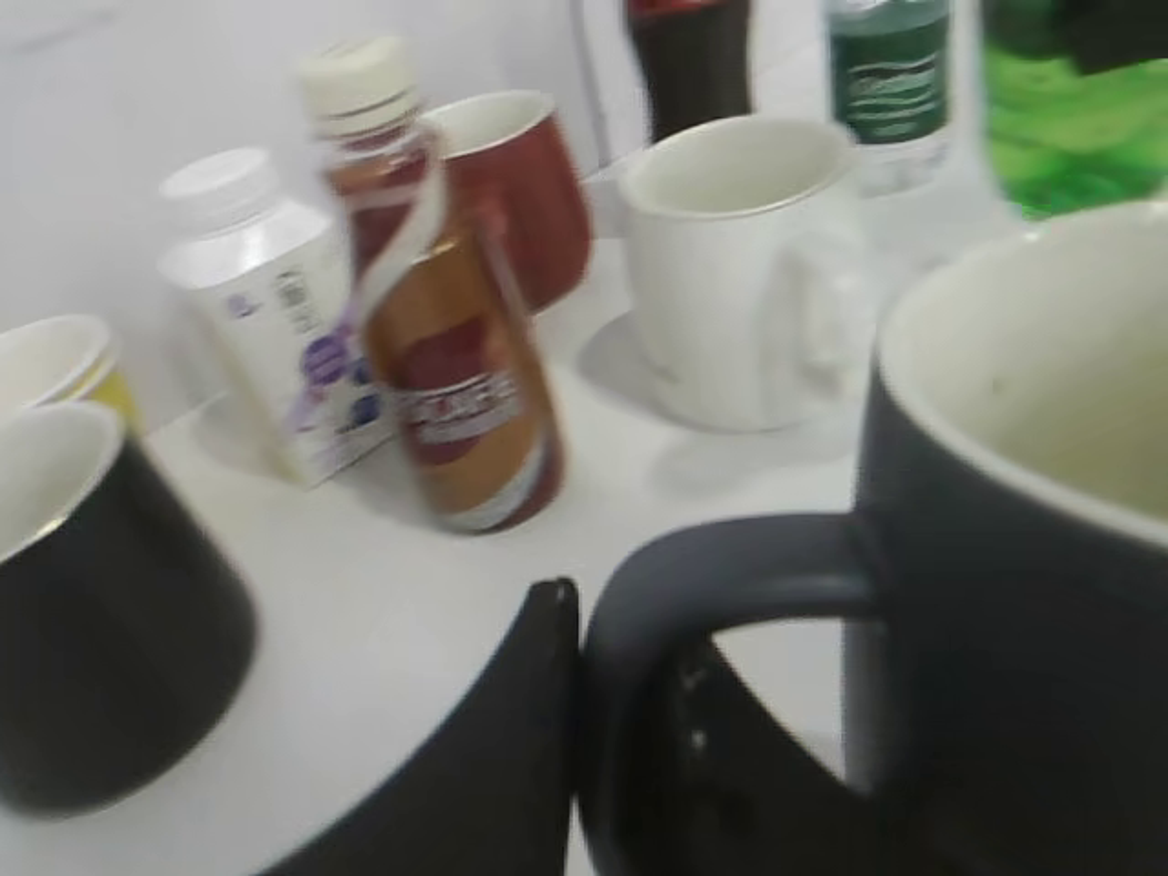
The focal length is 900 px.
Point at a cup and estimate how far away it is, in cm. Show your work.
Location: (128, 628)
Opposite edges: (126, 437), (126, 792)
Apparent span = 792 − 437 = 355 px
True span ≈ 10.2 cm
Distance from the camera = focal length × true span / apparent span = 900 × 10.2 / 355 = 25.9 cm
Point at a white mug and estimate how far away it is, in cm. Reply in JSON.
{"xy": [749, 254], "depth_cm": 28.6}
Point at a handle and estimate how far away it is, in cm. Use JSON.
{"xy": [699, 583], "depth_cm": 9.3}
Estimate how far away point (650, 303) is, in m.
0.318
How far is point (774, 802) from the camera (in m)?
0.070
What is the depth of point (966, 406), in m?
0.117
